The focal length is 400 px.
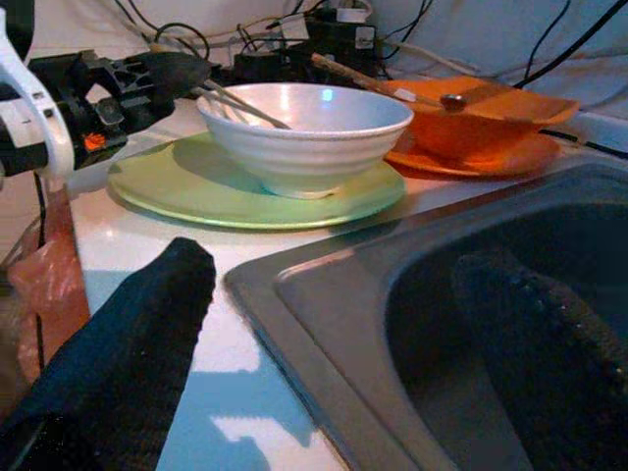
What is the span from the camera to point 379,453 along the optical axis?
135mm

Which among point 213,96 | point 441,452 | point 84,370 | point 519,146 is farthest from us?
point 519,146

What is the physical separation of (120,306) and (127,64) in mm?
231

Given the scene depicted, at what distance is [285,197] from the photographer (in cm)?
29.0

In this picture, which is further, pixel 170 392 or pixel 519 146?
pixel 519 146

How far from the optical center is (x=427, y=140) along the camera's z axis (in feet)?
1.245

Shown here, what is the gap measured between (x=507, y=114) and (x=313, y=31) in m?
0.395

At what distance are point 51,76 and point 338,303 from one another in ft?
0.677

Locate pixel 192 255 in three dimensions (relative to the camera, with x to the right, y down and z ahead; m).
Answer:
(-0.028, 0.006, 0.092)

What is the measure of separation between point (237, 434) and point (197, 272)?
0.267ft

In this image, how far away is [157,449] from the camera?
71mm

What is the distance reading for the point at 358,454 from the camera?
134 mm

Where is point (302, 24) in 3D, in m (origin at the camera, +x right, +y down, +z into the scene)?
(-0.015, -0.358, 0.682)

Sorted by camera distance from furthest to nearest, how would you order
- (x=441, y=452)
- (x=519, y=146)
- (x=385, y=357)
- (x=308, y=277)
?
(x=519, y=146) → (x=308, y=277) → (x=385, y=357) → (x=441, y=452)

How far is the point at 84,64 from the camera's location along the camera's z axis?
0.756 feet

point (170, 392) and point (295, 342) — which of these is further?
point (295, 342)

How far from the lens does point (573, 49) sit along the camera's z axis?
398 mm

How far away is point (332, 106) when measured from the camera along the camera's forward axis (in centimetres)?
34.1

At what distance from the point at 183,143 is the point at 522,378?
35.7 cm

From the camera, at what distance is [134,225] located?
265 millimetres

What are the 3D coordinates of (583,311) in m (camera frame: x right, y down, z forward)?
(0.048, 0.014, 0.069)

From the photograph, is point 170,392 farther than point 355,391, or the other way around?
point 355,391
